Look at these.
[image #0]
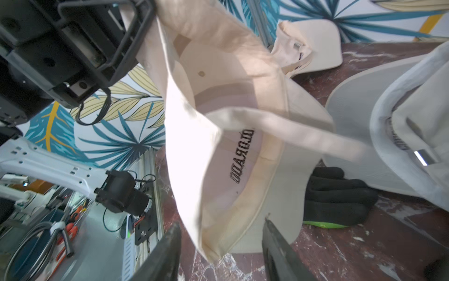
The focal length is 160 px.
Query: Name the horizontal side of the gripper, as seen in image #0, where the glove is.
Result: Right.
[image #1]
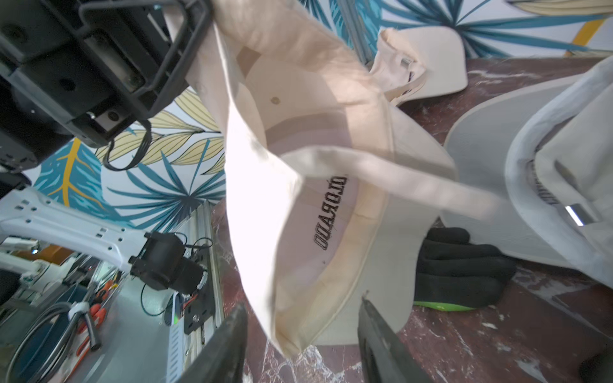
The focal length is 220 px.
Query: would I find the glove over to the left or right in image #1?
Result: Right.
